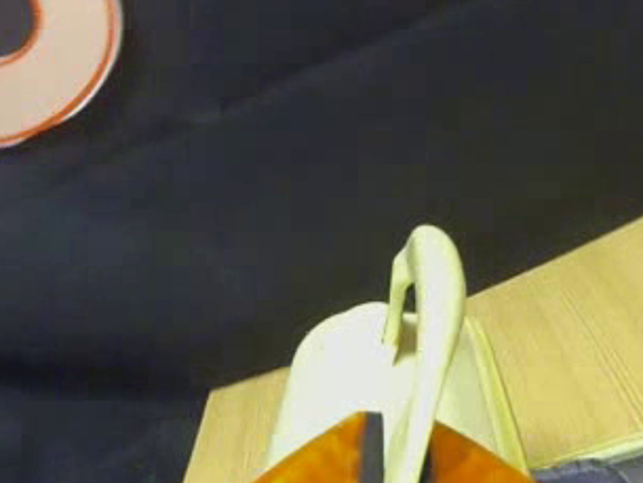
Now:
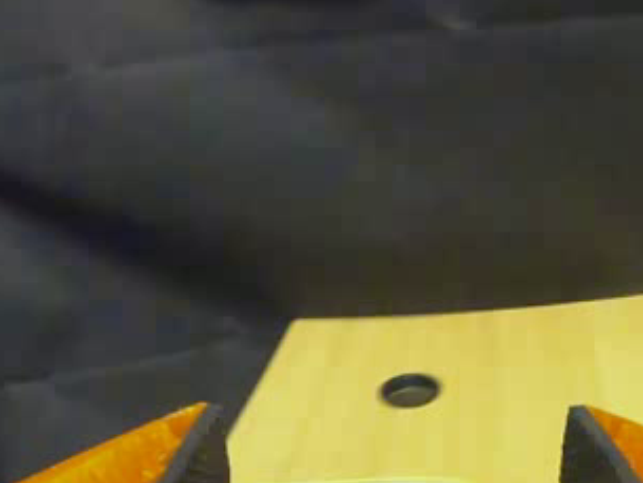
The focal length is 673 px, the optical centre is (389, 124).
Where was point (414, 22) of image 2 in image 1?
[163, 127]
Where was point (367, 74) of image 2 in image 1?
[149, 179]
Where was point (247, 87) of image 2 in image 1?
[61, 220]
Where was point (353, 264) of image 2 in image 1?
[219, 339]
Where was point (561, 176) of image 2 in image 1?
[365, 210]
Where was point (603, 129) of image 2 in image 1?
[382, 158]
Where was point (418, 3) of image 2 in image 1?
[158, 109]
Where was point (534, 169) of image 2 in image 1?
[336, 212]
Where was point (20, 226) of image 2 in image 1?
out of view
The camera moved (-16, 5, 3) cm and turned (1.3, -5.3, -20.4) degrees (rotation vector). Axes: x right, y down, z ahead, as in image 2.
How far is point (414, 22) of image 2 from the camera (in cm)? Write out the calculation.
Match in image 1: (163, 127)
Lens distortion: too large to triangulate
Estimated depth ≈ 56.9 cm
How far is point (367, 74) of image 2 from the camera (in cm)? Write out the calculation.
Match in image 1: (149, 179)
Lens distortion: too large to triangulate
Estimated depth ≈ 59.2 cm
